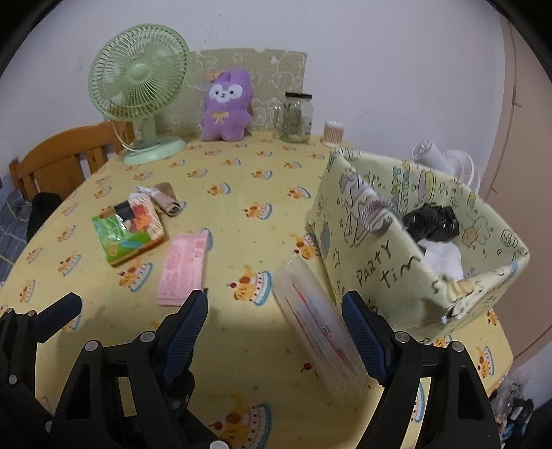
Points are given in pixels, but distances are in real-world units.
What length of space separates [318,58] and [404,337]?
0.709 metres

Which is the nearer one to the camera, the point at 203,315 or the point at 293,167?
the point at 203,315

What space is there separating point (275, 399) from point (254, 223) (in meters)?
0.188

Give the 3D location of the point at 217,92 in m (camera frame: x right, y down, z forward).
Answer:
(-0.153, -0.386, 0.456)

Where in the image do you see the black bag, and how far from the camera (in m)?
[431, 221], 0.176 m

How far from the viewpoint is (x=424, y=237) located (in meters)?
0.190

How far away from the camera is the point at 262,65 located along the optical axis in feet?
1.556

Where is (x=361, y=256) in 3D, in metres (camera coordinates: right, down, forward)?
(0.052, 0.011, 0.120)

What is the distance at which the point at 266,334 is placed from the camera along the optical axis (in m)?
0.148

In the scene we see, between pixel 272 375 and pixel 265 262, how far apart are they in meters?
0.107

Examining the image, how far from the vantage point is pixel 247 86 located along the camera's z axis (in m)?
0.467

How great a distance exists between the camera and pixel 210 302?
16.5 cm

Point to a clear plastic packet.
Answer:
(317, 325)

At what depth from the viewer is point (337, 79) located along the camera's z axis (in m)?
0.511

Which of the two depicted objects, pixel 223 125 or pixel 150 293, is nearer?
pixel 150 293

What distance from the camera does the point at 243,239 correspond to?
0.746 feet

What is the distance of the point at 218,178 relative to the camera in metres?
0.337

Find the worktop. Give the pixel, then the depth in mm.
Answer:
(262,180), 341 mm

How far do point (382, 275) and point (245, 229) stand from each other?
6.75 inches

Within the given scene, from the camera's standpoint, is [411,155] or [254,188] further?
[411,155]
